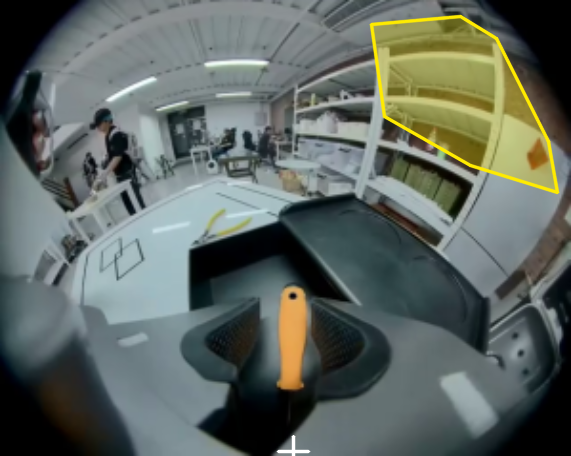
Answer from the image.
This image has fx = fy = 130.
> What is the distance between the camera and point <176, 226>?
10.2 inches
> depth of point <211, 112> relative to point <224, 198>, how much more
148.9 inches
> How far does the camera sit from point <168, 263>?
7.3 inches
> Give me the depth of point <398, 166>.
42.8 inches
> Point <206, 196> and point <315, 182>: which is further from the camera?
point <315, 182>
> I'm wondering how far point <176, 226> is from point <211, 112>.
271.1 inches
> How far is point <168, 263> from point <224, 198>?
9.4 inches
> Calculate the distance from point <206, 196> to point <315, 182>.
68.6 inches
